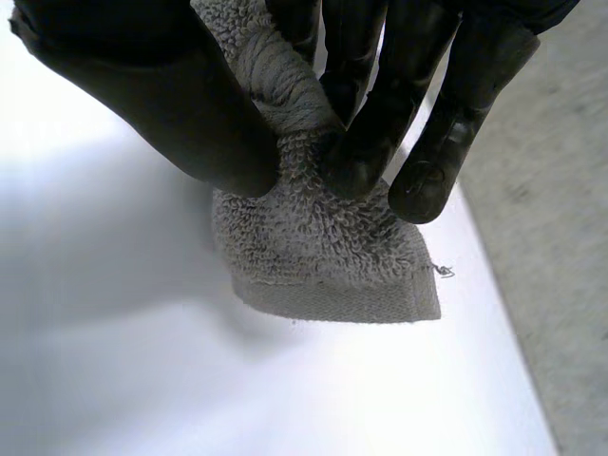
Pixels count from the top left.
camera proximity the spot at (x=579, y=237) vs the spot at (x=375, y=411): The spot at (x=375, y=411)
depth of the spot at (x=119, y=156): 171 mm
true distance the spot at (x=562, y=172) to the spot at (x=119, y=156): 521 mm
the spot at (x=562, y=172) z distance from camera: 477 mm
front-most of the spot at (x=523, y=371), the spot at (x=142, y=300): The spot at (x=142, y=300)
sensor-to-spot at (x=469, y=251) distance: 504 mm
